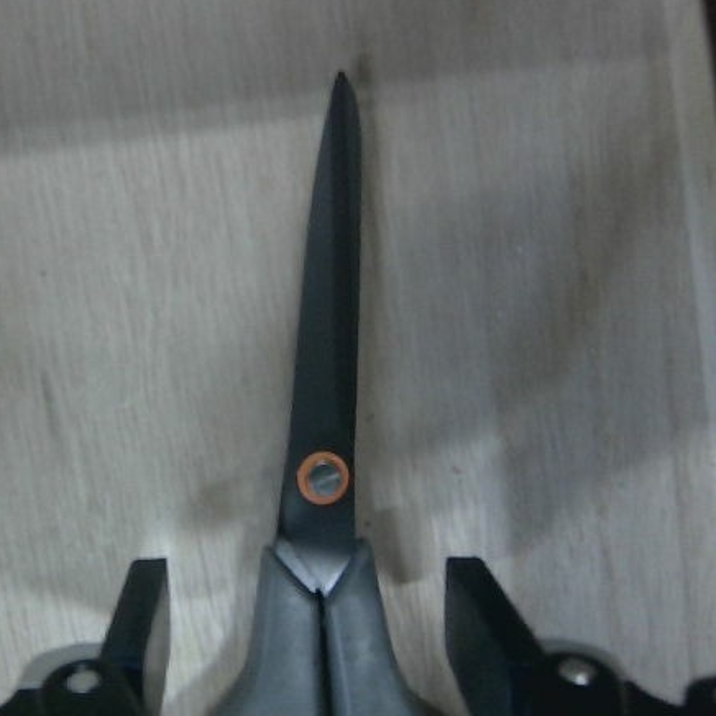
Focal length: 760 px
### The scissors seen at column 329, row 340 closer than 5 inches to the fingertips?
Yes.

